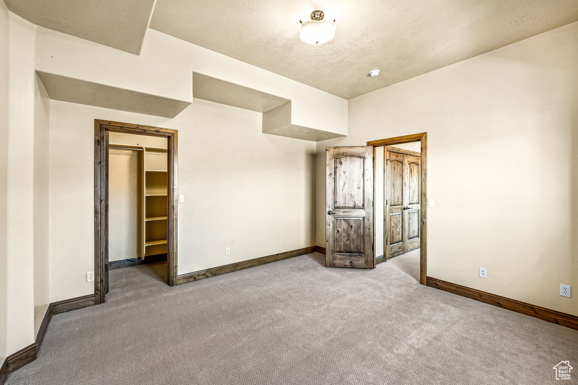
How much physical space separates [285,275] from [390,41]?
3382mm

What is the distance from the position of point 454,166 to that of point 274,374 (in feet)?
10.4

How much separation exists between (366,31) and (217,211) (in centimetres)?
305

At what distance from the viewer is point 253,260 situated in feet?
14.1

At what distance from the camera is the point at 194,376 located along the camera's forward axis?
1772 millimetres

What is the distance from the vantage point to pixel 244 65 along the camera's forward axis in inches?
129

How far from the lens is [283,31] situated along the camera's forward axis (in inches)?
102

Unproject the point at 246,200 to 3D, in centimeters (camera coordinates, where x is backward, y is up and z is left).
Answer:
(-425, -13, 73)

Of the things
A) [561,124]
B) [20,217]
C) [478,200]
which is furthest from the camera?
[478,200]

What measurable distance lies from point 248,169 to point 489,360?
3.66 m

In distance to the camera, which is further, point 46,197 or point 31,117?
point 46,197

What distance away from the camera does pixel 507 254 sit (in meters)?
2.85

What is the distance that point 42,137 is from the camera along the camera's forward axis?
7.67ft

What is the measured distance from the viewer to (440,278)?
3.38m

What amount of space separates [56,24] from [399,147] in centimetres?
512

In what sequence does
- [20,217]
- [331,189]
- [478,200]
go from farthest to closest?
[331,189] > [478,200] > [20,217]

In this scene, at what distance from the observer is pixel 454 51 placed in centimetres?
296

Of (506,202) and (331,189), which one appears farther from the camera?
(331,189)

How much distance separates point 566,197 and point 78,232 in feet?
17.0

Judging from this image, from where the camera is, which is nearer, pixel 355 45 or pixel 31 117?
pixel 31 117

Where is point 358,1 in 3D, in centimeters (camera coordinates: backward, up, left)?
(-217, 167, -60)

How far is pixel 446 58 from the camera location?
3.12m

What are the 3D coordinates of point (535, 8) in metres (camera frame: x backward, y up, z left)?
(-2.24, 1.66, -2.22)
